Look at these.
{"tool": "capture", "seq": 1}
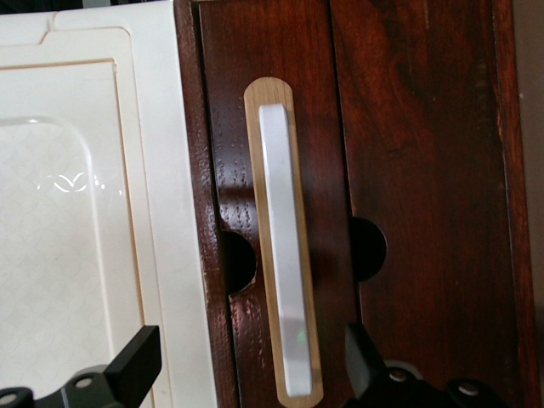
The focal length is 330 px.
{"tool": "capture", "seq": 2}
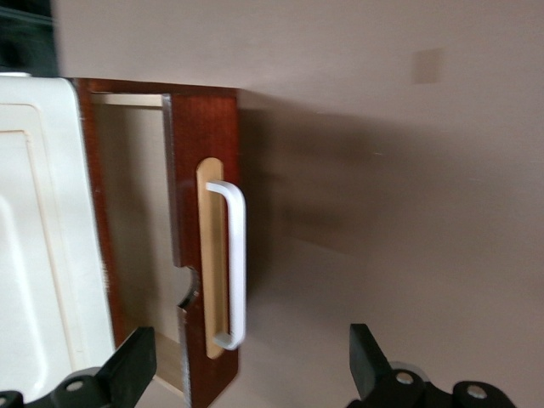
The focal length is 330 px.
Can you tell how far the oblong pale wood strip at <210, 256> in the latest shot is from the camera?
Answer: Looks like 304 millimetres.
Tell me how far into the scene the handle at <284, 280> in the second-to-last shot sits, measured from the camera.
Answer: It's roughly 175 millimetres from the lens.
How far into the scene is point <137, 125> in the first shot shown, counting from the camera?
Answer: It's roughly 203 millimetres from the lens.
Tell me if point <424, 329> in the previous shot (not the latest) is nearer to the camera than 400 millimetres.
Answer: Yes
